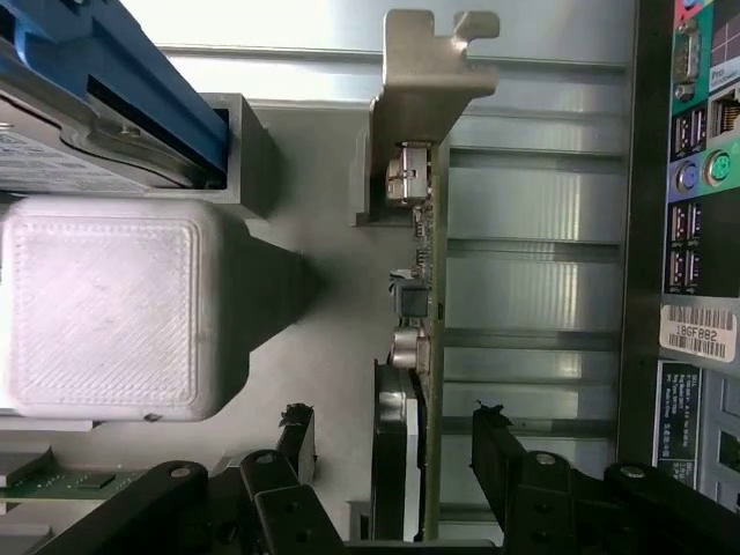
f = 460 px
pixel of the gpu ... (x=413, y=303)
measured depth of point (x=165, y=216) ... 55 mm
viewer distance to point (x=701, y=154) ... 166 mm
